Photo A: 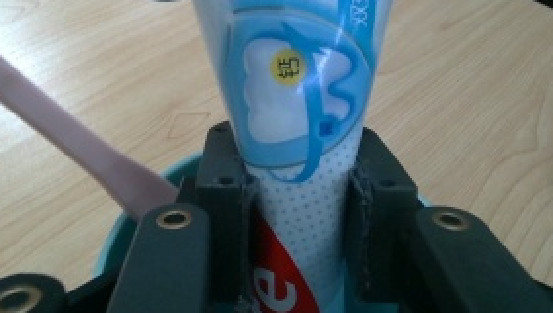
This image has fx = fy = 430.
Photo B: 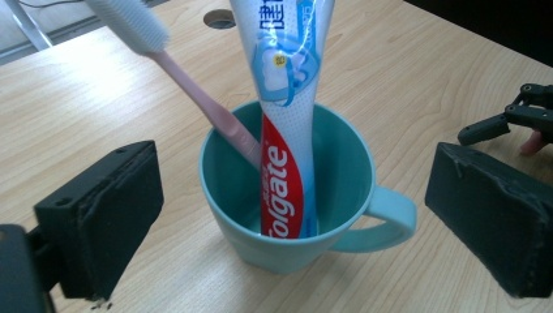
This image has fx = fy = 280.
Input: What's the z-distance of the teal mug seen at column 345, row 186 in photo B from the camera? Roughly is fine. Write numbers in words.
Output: Seventeen centimetres
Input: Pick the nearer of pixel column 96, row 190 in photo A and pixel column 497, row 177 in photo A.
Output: Pixel column 96, row 190 in photo A
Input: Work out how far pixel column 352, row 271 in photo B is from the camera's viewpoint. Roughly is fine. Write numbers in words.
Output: Twenty-one centimetres
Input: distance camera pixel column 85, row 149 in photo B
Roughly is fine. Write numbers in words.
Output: Twenty-six centimetres
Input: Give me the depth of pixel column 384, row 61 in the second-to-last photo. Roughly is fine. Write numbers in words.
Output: Thirty-two centimetres
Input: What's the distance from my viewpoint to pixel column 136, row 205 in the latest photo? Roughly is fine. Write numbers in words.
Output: Eight centimetres
